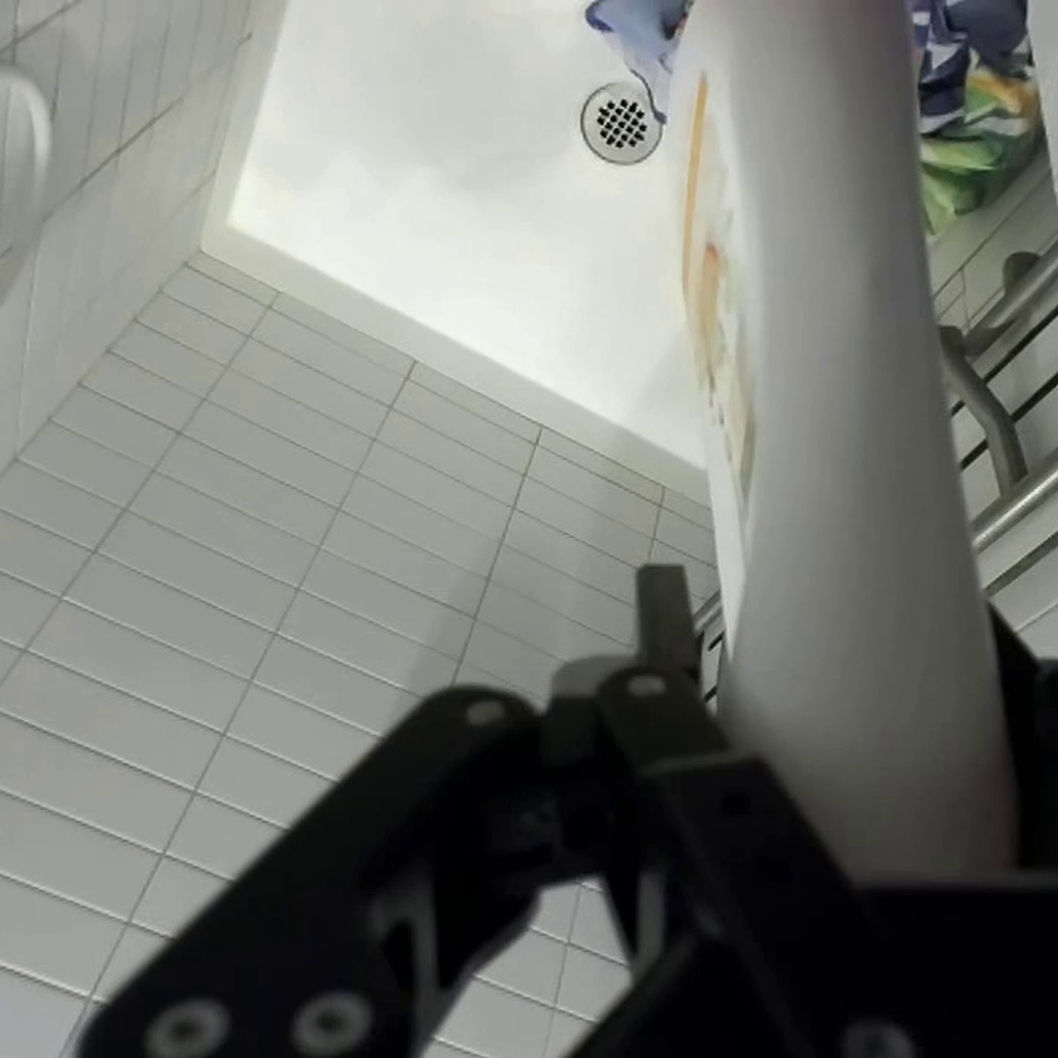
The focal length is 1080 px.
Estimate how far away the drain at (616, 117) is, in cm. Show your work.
Real span: about 11.4 cm
Edge pixels: (604, 87), (634, 164)
Span in pixels = sqrt((634 - 604)^2 + (164 - 87)^2) = 83 px
Depth = focal length * real span / span in pixels = 1080 * 11.4 / 83 = 148.3 cm
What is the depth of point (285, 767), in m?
1.26
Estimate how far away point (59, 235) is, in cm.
114.7
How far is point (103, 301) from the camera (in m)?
1.40
